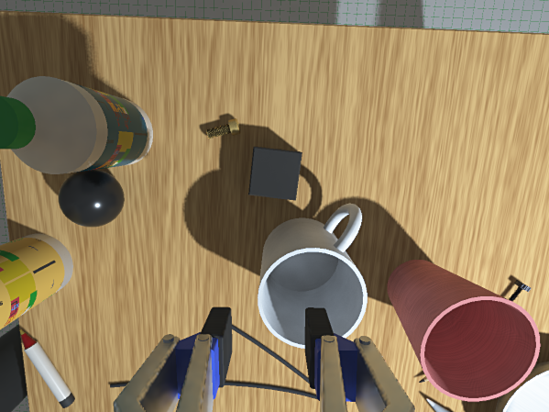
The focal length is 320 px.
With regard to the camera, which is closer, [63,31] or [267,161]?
[267,161]

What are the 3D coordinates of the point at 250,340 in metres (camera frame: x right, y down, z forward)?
(-0.028, 0.155, 0.363)

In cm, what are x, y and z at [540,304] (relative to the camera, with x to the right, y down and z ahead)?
(29.6, 10.9, 35.9)

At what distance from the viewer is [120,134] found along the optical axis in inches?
10.06

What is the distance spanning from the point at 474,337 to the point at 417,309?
0.080m

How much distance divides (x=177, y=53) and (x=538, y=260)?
436 mm

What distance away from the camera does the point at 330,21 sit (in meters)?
1.141

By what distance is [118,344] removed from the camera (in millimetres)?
369

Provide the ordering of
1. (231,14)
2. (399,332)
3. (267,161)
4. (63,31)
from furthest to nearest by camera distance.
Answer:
(231,14)
(399,332)
(63,31)
(267,161)

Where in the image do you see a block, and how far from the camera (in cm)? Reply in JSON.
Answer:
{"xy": [275, 172], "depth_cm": 28.7}

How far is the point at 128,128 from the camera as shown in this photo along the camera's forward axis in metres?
0.270

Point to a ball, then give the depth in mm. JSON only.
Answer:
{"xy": [91, 198], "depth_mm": 283}

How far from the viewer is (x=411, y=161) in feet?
1.080

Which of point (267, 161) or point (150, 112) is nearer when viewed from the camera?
point (267, 161)

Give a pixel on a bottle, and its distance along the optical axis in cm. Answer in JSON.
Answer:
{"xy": [63, 127], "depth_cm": 20.3}

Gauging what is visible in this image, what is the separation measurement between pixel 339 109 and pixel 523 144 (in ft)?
0.624

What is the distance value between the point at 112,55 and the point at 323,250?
0.909ft

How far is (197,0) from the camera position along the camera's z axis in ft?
3.700

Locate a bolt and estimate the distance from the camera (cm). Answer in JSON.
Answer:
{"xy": [225, 129], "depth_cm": 31.2}

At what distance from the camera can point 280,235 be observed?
0.301 meters

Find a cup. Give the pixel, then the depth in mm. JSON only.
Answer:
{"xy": [466, 336], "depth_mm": 304}

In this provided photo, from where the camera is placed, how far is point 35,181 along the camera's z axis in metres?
0.333

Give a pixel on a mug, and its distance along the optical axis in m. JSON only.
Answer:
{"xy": [311, 276], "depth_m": 0.349}
